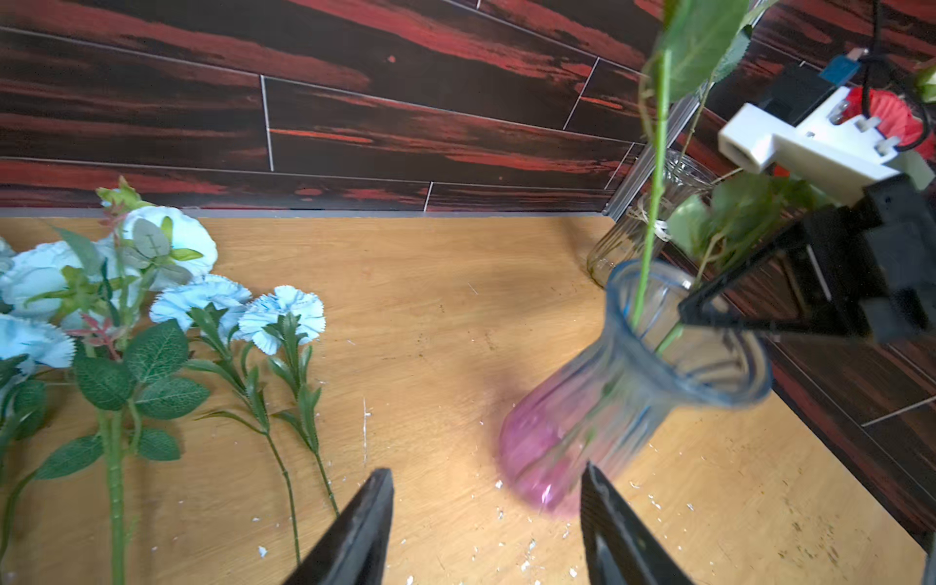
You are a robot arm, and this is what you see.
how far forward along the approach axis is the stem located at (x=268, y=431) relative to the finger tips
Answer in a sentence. Projected onto the approach axis, the distance from the fingertips to the stem located at (x=268, y=431) comes to 134 millimeters.
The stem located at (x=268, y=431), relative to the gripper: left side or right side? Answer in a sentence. The stem located at (x=268, y=431) lies to the gripper's left.
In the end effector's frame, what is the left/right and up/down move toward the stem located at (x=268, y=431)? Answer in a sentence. To center the stem located at (x=268, y=431) on the tool axis, the gripper moves 177 millimeters to the left and 130 millimeters down.
